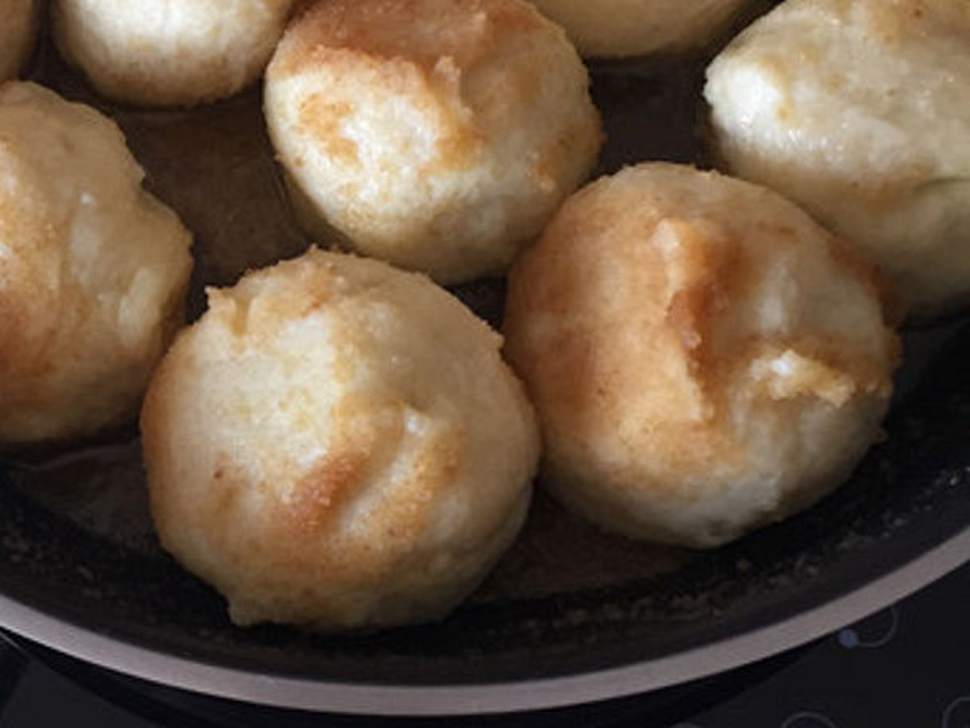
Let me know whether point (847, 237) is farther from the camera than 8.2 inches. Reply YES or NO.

YES

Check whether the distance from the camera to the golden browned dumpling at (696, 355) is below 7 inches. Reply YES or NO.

NO

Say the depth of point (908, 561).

14.8 inches

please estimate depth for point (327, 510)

15.3 inches

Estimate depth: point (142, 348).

16.5 inches

